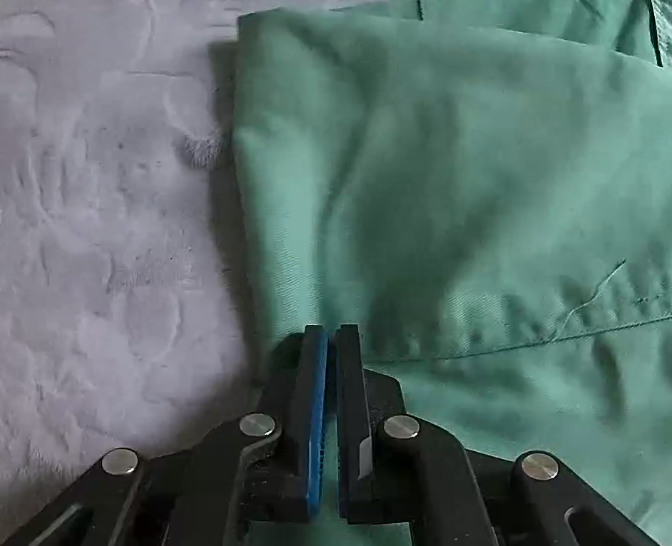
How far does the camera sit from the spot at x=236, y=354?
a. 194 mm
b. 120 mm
b. 120 mm
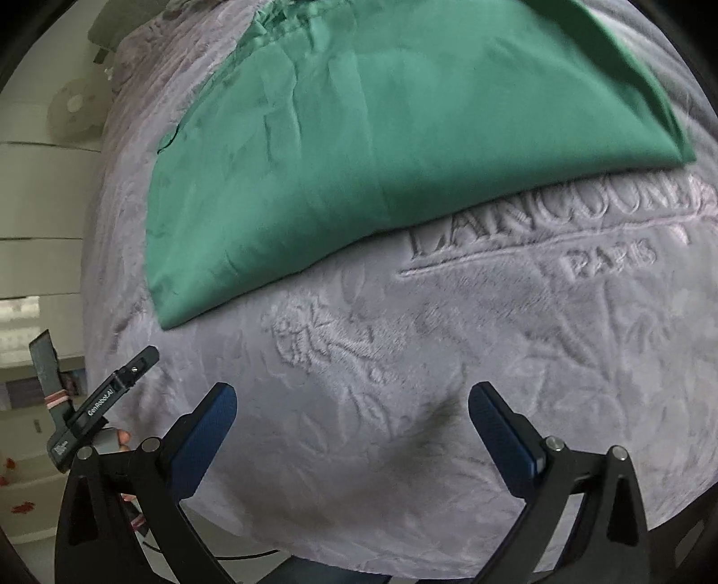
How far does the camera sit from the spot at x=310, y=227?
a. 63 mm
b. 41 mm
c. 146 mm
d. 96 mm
c. 146 mm
